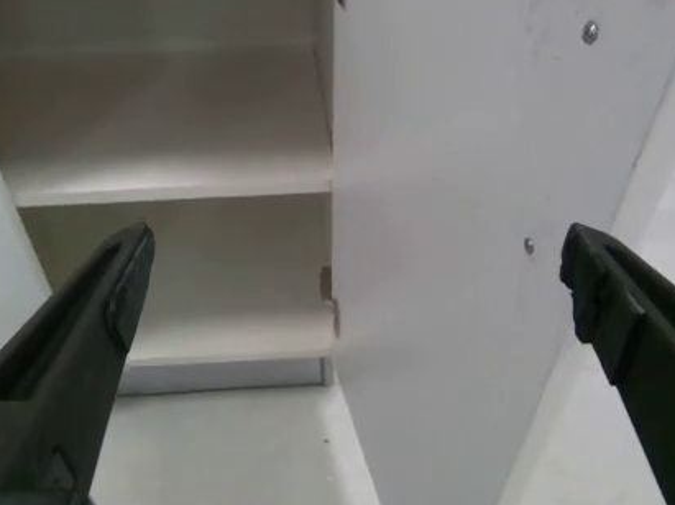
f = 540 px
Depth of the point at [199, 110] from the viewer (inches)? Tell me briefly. The range from the camera to the point at [199, 110] is 29.5 inches.
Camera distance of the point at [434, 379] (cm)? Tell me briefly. The range from the camera to the point at [434, 379] is 37.8 centimetres.
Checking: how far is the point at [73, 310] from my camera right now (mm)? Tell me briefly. The estimated depth of the point at [73, 310] from the camera is 94 millimetres.
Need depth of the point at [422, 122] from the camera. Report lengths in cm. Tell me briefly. The range from the camera to the point at [422, 122] is 33.6 centimetres.
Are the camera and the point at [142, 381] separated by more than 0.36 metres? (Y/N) Y
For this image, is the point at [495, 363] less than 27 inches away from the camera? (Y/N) Y
